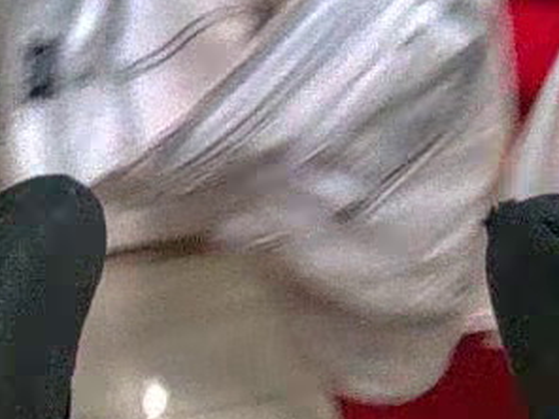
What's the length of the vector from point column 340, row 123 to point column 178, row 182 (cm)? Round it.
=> 8 centimeters
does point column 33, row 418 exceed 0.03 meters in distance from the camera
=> Yep
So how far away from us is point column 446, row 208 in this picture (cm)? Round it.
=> 41 centimeters
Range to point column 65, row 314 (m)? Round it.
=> 0.09 meters
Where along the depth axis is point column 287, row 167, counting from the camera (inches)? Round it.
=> 15 inches
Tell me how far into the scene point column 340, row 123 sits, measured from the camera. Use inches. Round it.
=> 14 inches
